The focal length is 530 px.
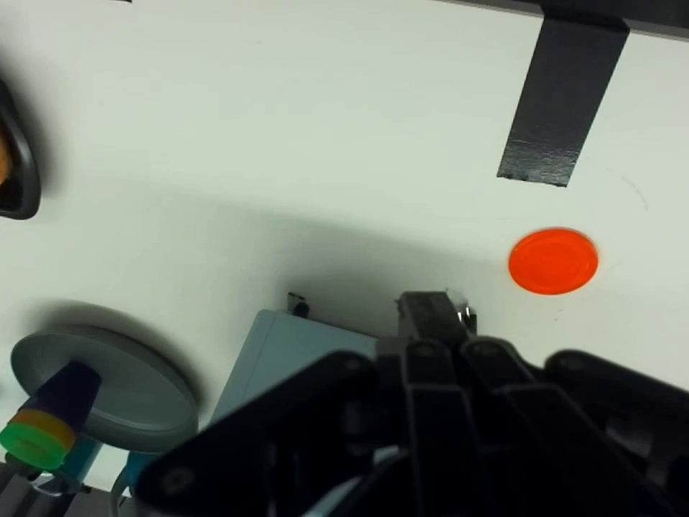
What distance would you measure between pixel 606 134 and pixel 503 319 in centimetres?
18.8

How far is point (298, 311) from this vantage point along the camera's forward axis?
1.694ft

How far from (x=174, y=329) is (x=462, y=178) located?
368 millimetres

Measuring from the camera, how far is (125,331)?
0.614 meters

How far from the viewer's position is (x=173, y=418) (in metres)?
0.685

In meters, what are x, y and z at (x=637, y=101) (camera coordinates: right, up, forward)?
(0.188, 0.101, 0.346)

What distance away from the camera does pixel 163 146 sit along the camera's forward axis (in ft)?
1.418

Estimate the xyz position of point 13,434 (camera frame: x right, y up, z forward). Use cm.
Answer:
(-39.1, -20.8, 60.8)

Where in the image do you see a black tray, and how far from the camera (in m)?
[26,186], 0.453 m

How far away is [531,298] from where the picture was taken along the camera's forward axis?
0.464 metres

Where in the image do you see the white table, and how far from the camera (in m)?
(308, 123), 0.395 m

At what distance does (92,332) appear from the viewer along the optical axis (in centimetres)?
61.2

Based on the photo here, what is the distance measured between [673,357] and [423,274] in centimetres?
23.3

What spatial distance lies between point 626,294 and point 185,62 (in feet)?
1.292

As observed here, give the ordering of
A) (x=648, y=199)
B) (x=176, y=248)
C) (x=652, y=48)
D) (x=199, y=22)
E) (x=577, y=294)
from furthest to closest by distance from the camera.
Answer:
(x=176, y=248), (x=577, y=294), (x=648, y=199), (x=199, y=22), (x=652, y=48)

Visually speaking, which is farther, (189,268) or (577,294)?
(189,268)

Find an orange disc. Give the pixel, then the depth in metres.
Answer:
[553, 261], 0.435 metres

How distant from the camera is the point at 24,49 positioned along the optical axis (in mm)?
399

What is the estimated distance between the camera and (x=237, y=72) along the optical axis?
379 mm
